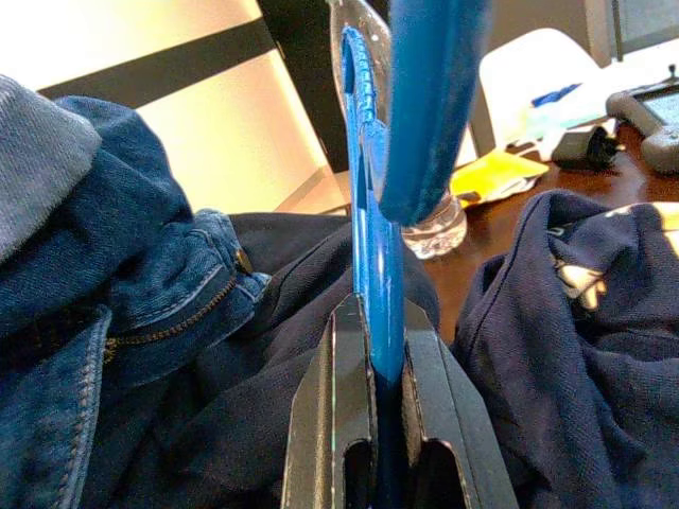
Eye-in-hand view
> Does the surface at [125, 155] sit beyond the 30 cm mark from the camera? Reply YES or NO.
NO
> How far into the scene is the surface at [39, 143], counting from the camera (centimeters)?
13.7 cm
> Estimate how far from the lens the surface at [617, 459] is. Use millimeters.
152 mm
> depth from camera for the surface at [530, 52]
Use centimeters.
101.1 cm
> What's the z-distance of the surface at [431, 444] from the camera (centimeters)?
6.5 cm
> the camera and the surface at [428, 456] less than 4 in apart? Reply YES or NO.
YES
